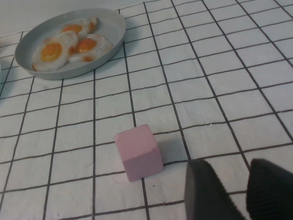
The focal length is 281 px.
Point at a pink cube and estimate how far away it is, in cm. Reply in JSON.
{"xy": [138, 153], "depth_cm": 25.0}
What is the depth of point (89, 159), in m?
0.30
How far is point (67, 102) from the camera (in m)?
0.38
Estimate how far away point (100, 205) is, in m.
0.26
